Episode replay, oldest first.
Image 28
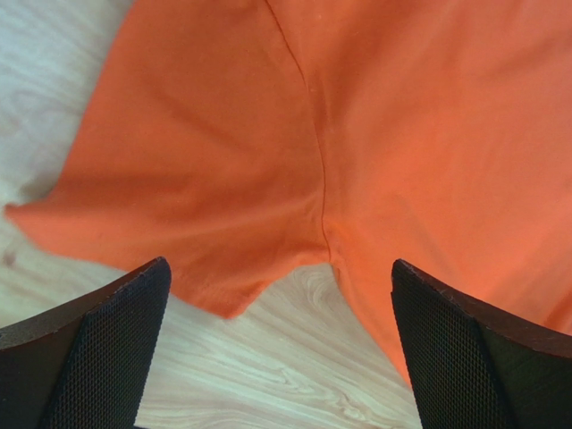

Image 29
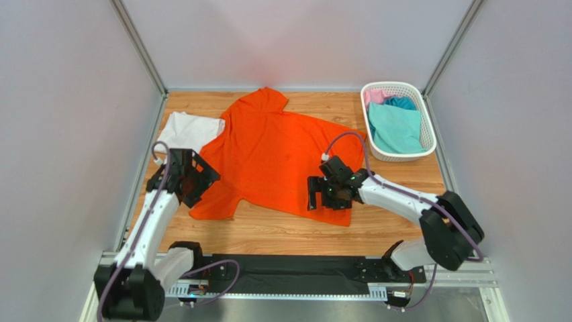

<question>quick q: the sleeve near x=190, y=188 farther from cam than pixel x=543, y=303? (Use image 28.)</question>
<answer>no</answer>
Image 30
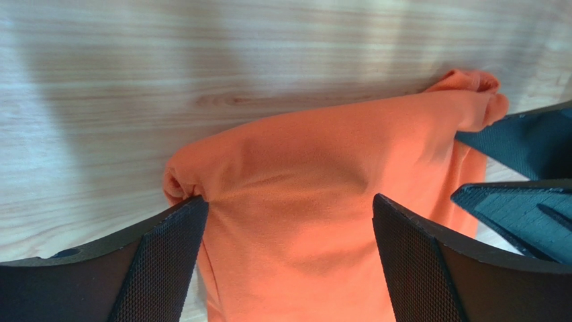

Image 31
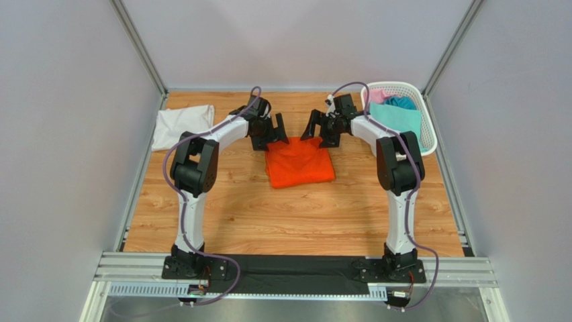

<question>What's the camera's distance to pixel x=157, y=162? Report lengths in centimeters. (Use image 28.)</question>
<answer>20</answer>
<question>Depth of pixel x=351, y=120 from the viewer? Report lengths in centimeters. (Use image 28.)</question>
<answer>24</answer>
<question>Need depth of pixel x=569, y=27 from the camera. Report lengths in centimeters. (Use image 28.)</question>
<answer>27</answer>
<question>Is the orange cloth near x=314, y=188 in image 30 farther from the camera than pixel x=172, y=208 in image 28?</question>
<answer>no</answer>
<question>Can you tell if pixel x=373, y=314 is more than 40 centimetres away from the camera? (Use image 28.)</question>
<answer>no</answer>
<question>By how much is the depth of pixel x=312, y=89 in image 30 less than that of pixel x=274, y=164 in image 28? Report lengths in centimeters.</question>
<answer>7</answer>
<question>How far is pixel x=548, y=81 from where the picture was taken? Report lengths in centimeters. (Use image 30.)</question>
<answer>27</answer>
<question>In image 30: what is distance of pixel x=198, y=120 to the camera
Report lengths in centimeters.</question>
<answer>14</answer>
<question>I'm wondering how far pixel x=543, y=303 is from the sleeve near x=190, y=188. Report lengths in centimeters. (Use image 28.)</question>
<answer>41</answer>
